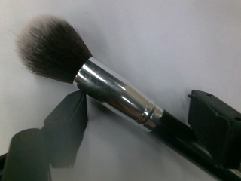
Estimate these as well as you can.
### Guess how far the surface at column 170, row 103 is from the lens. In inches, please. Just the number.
4.1

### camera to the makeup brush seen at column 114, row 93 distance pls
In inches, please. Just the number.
3.5

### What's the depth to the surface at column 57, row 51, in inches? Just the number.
3.3

